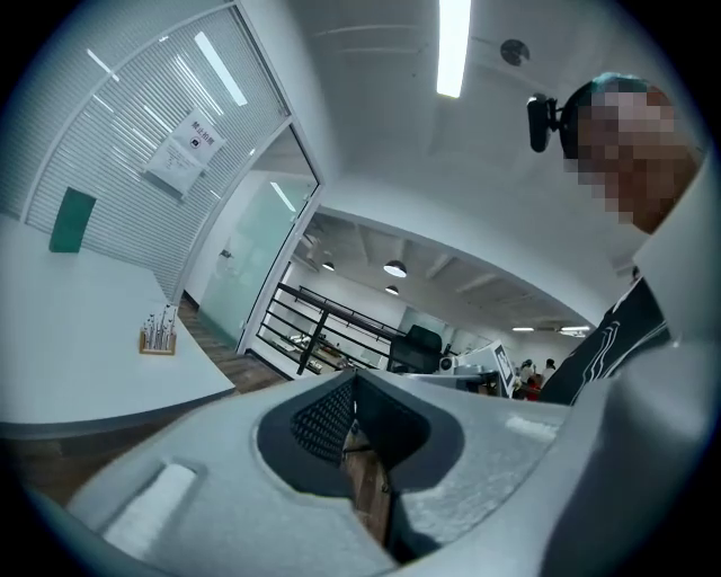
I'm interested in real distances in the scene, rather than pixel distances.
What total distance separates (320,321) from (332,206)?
147.4cm

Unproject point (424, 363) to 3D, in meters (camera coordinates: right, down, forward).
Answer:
(0.580, 0.674, 1.359)

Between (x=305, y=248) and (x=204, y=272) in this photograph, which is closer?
(x=204, y=272)

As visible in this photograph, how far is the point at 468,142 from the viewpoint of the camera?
1657 millimetres

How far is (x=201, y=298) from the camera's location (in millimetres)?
1894

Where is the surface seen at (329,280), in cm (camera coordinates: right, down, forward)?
(-101.4, -23.0, 607.3)

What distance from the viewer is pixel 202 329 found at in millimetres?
1713

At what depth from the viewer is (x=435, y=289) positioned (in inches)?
222.38

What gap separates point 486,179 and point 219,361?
4.037 meters

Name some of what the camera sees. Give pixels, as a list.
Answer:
- card (73, 220)

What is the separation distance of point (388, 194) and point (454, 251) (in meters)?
1.109

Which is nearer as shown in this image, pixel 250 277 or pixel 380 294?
pixel 250 277

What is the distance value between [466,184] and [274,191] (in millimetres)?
2639

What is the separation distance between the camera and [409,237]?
2.004m

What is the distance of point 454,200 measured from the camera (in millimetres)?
1895

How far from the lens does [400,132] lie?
6.231ft

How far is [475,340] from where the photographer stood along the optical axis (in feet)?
17.552
